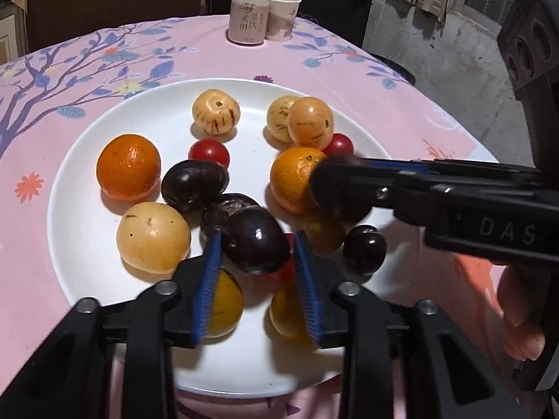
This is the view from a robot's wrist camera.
If the photo is revealed on screen with an upward wipe, which of the paper cup or the dark plum shows up first?
=> The dark plum.
Would a gripper entering from the left border of the photo reach the white plate near (87, 200) sooner than one entering from the right border?
=> Yes.
If you slide a card upward over the picture from the bottom, which of the paper cup or the orange near (293, 178) disappears later?
=> The paper cup.
If a second camera were placed far out along the first camera's view direction, facing back at it, which object would it see as closer, the paper cup or the orange near (293, 178)?
=> The paper cup.
